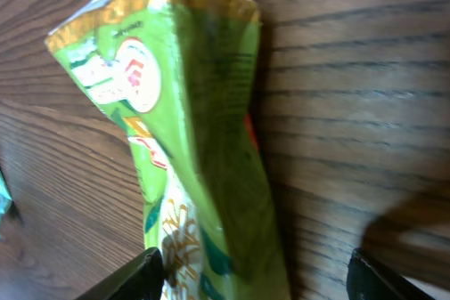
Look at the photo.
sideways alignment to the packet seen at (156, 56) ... left 1.9 centimeters
